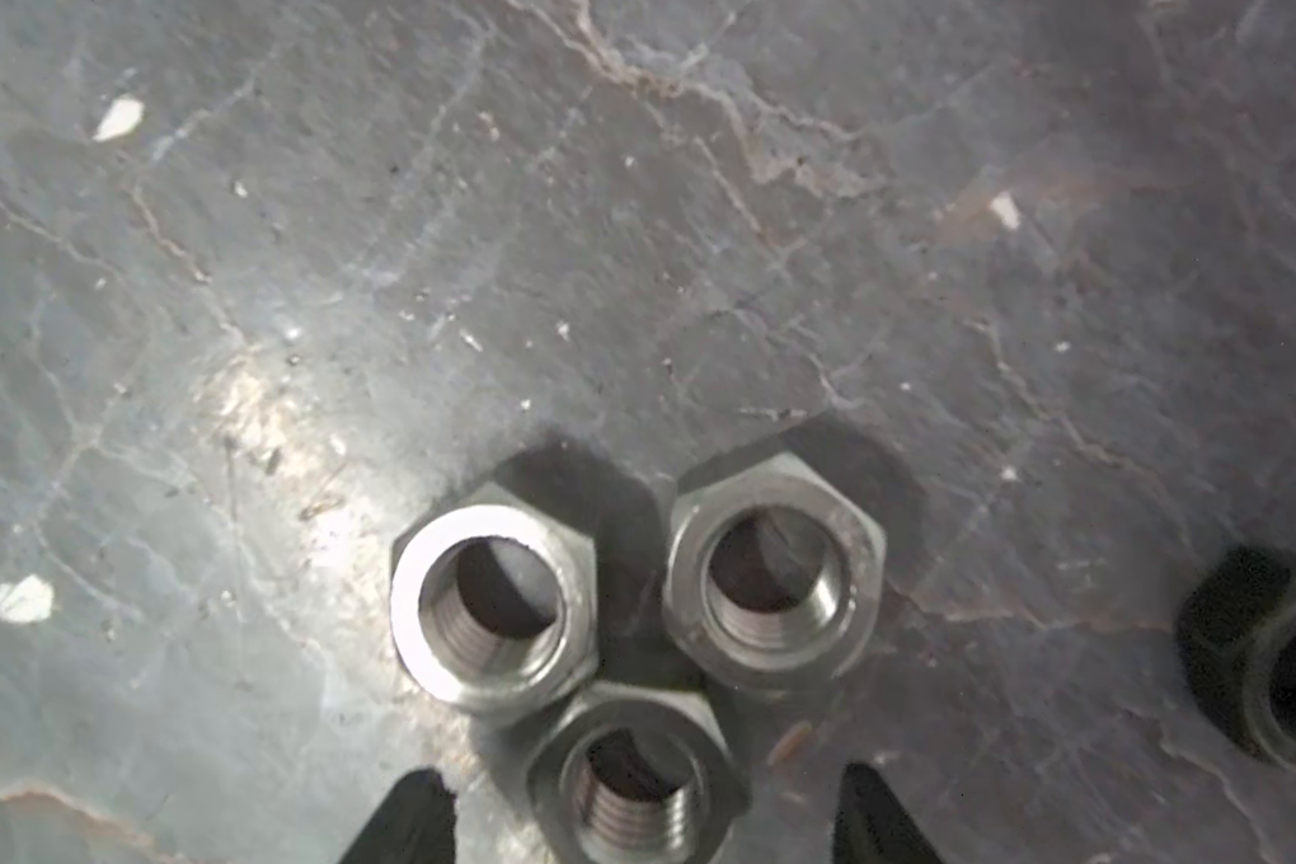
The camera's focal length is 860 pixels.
The silver nut at (778, 554) width, in inches? Reply in plain English.
Looks like 1 inch.

